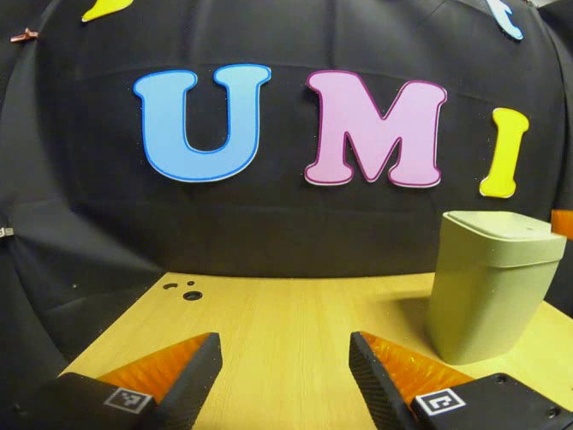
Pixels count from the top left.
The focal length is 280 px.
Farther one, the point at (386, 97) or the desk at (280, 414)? The point at (386, 97)
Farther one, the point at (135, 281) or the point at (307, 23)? The point at (135, 281)
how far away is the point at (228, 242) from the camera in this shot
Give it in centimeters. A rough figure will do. 72 centimetres
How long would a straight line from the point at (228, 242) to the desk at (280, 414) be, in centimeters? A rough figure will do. 51 centimetres
